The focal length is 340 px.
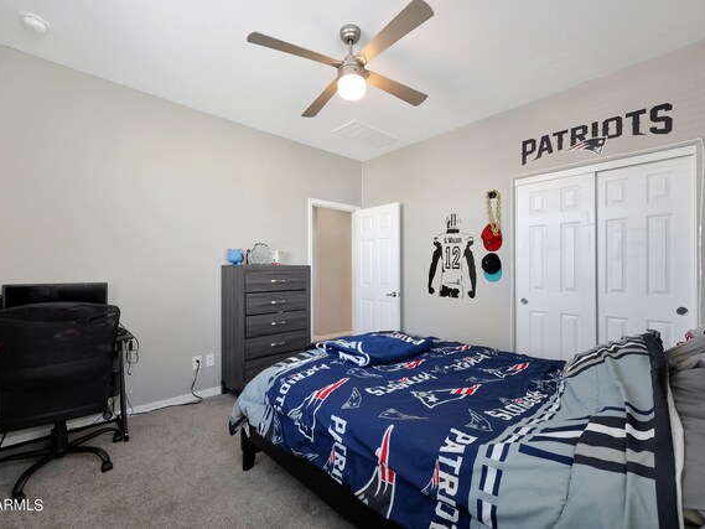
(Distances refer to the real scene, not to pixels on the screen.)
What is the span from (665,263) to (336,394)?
2601mm

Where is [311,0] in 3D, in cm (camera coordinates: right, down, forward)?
(-24, -151, 196)

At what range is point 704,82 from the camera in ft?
7.66

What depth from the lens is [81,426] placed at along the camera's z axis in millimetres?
2580

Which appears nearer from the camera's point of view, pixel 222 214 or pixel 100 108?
pixel 100 108

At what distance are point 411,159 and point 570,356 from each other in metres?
2.64

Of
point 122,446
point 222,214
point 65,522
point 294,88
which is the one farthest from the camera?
point 222,214

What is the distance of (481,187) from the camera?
351 centimetres

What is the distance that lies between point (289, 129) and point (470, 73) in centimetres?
191

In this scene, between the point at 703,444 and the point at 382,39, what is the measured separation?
206 centimetres

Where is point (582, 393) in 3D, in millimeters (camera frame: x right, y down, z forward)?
(848, 475, 1269)

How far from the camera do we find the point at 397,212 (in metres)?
4.16

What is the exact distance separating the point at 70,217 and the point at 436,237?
3.36 meters

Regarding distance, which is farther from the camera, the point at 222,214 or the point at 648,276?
the point at 222,214

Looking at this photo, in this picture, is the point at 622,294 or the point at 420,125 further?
the point at 420,125

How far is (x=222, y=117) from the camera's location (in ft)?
11.2

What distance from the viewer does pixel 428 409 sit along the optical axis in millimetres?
1359

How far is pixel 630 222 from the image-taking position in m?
2.66

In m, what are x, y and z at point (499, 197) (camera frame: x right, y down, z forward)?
(1.44, -0.66, 3.37)

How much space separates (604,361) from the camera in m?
1.38

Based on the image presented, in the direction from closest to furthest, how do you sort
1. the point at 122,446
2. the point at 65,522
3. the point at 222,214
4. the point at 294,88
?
1. the point at 65,522
2. the point at 122,446
3. the point at 294,88
4. the point at 222,214

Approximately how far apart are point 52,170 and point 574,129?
4.14m

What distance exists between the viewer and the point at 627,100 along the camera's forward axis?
8.64ft
